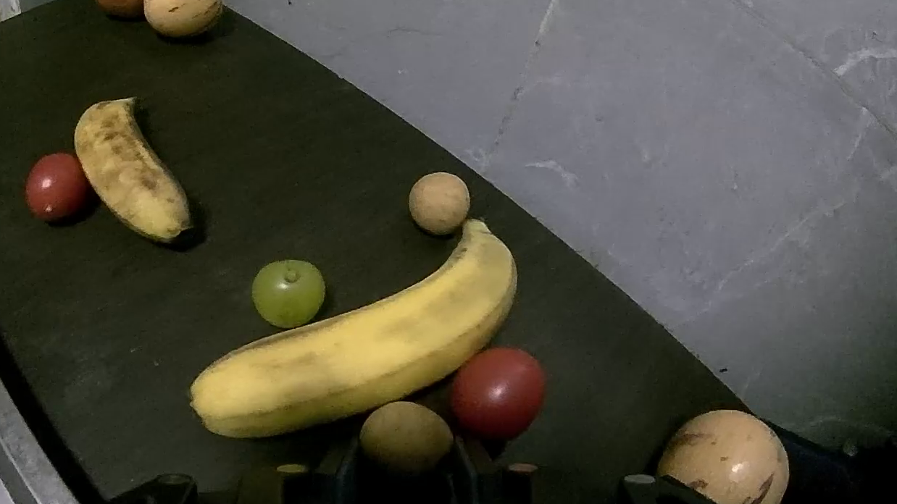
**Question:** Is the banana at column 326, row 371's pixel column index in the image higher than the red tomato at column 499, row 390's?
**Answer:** No.

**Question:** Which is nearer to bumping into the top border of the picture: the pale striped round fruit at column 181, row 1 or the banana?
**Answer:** The pale striped round fruit.

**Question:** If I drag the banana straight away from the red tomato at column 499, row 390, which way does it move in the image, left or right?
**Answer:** Left.

